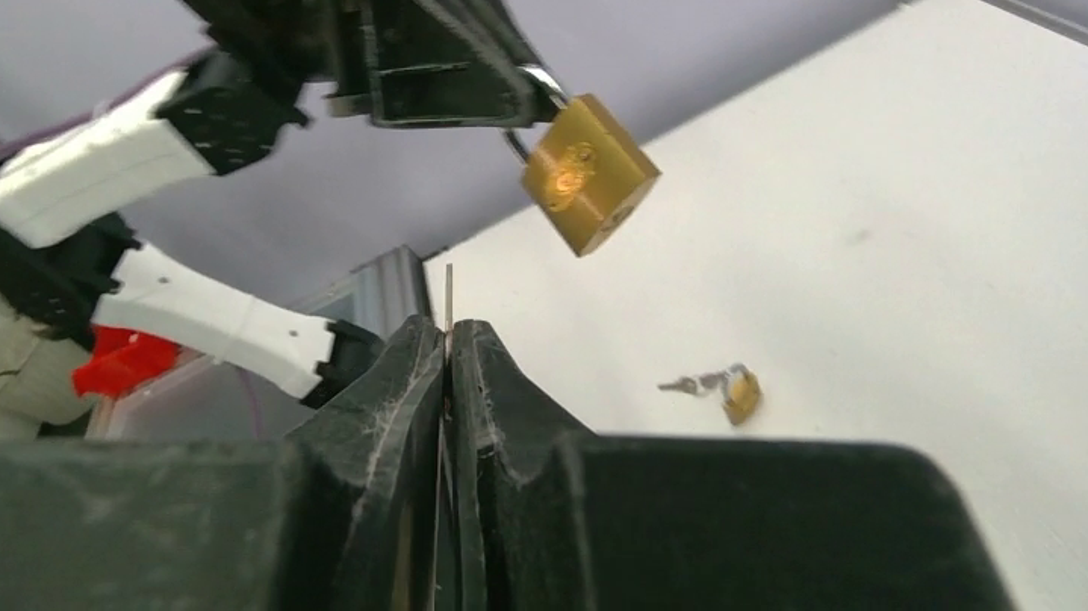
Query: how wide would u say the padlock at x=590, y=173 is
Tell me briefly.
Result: 40 mm, roughly.
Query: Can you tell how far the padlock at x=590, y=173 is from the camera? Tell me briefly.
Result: Its depth is about 227 mm.
